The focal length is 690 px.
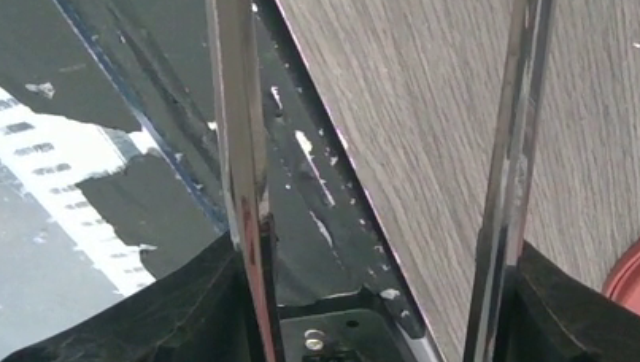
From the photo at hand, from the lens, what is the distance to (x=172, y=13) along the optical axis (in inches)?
8.90

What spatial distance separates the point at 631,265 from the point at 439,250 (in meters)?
0.08

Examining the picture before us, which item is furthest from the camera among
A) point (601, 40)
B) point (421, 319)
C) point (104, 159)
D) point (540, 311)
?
point (421, 319)

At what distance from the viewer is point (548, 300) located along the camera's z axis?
0.09m

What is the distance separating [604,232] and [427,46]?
0.380ft

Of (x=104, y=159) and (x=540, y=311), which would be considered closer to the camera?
(x=540, y=311)

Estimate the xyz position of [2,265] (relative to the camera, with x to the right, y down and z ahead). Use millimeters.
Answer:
(-145, 39, 333)

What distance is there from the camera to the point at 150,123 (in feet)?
0.85

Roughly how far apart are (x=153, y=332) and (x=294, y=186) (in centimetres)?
19.0

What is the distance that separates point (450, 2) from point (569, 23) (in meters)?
0.04

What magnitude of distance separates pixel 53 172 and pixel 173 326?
0.21 metres

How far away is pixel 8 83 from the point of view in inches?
9.95

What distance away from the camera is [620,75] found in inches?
8.63

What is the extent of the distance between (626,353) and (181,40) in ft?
0.62

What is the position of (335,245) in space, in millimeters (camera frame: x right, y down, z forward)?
(8, 27, 299)

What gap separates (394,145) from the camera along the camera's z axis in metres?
0.25

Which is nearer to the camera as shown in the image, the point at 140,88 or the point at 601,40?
the point at 601,40

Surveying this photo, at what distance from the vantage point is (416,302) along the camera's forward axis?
321mm

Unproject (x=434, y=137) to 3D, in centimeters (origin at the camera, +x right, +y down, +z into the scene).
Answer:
(4.2, -1.6, 24.9)

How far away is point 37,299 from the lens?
34.9 cm

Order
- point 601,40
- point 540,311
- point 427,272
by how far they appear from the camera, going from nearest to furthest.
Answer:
point 540,311 → point 601,40 → point 427,272

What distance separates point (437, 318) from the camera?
0.33 m

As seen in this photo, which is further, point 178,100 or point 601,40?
point 178,100
